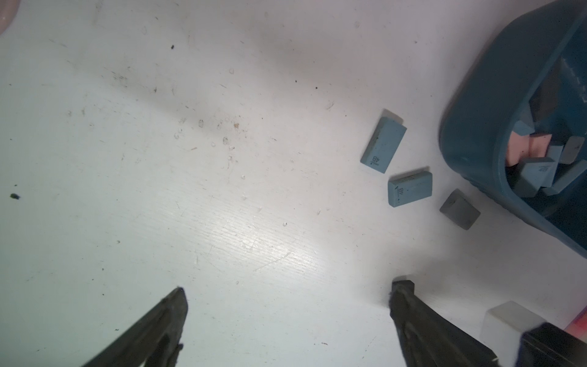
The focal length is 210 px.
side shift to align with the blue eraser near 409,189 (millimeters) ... right: 121
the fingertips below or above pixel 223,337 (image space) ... above
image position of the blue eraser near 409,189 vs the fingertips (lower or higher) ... higher
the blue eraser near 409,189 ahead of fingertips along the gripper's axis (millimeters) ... 121
